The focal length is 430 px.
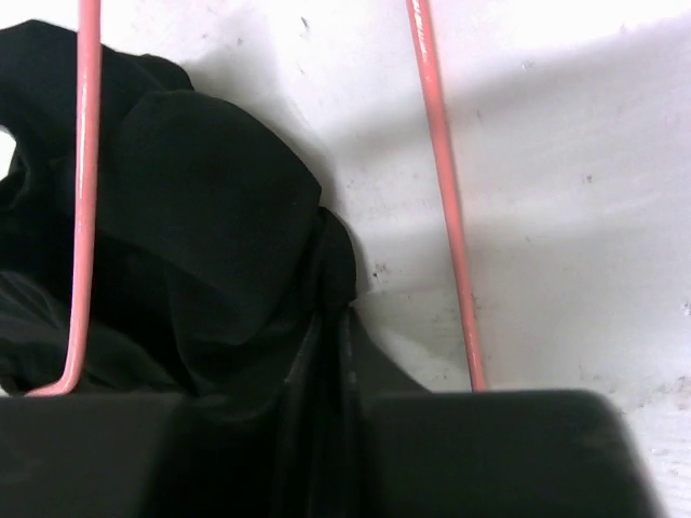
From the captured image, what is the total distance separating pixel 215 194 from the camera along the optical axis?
4.80 inches

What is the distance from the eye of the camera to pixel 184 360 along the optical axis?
5.39 inches

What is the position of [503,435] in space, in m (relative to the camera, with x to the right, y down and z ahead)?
(0.012, 0.013, 0.031)

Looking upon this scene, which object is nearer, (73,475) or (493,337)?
(73,475)

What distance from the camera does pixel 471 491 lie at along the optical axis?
29mm

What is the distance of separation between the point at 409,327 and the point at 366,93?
0.076 metres

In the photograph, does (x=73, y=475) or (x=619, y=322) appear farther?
(x=619, y=322)

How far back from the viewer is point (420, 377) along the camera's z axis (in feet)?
0.496

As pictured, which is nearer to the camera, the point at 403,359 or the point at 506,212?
the point at 506,212

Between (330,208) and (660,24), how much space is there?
96mm

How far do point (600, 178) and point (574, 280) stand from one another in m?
0.026

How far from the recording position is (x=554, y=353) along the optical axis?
119mm

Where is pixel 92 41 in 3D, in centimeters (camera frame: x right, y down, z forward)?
(-7.1, -6.2, 11.8)

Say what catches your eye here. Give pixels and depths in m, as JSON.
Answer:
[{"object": "trousers", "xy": [216, 216], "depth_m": 0.122}]

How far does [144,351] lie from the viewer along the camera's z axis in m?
0.149

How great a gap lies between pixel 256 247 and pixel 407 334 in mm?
60

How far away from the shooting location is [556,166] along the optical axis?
10.0 centimetres

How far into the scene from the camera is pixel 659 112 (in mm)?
85
